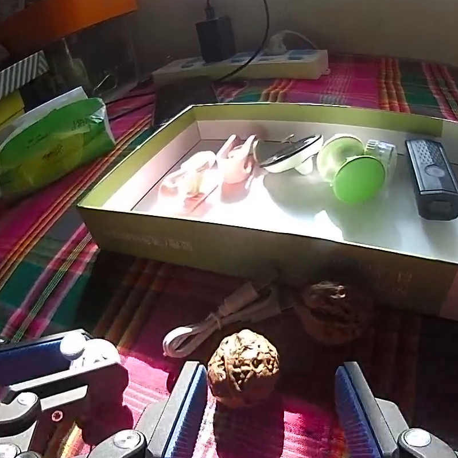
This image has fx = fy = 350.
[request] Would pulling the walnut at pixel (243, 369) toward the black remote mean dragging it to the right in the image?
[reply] yes
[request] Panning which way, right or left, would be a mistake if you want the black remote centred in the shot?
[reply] left
